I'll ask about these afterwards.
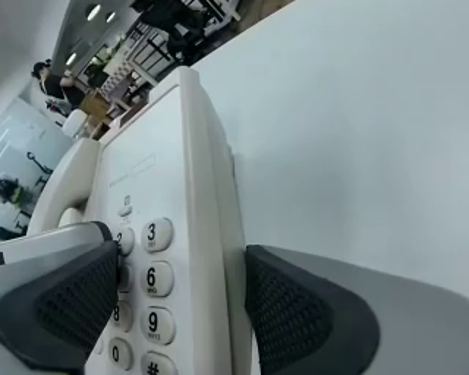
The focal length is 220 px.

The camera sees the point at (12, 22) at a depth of 227 centimetres.
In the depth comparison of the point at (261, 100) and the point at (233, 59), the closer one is the point at (261, 100).
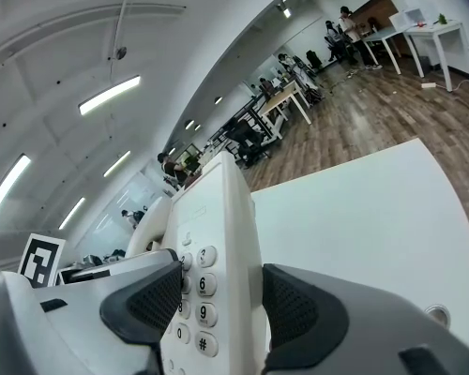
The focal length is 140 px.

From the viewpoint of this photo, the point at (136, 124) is 417 centimetres away.
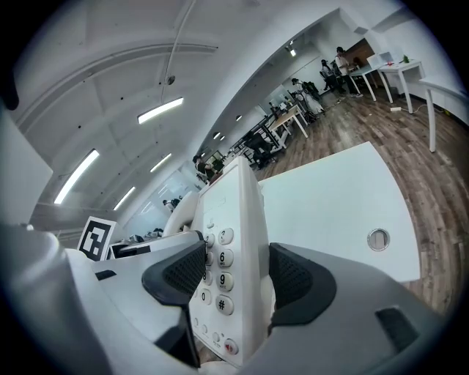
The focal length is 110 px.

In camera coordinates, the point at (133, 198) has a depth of 406 centimetres.
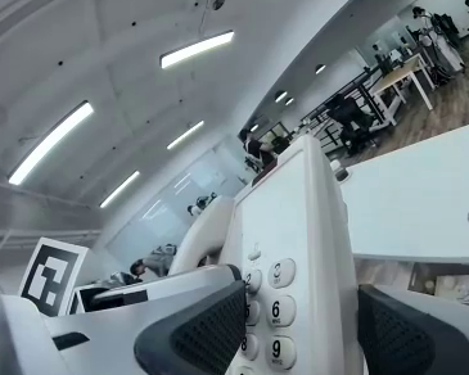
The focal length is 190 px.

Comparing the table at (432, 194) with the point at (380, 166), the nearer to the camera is the table at (432, 194).
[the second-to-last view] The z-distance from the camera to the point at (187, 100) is 296 centimetres.
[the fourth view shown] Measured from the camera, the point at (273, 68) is 382 centimetres away.
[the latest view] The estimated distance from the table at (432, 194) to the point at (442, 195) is 4 centimetres.
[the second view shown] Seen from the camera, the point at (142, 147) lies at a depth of 493 centimetres.
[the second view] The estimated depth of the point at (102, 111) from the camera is 248 centimetres.
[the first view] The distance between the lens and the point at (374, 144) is 11 centimetres.
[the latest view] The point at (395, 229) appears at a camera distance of 42 centimetres.
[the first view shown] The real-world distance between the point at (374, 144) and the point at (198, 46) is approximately 287 centimetres.
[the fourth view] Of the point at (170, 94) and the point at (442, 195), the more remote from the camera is the point at (170, 94).
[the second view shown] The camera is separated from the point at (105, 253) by 360 centimetres.
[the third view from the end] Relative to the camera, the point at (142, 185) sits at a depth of 482 centimetres.
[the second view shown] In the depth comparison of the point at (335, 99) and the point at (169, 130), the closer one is the point at (335, 99).
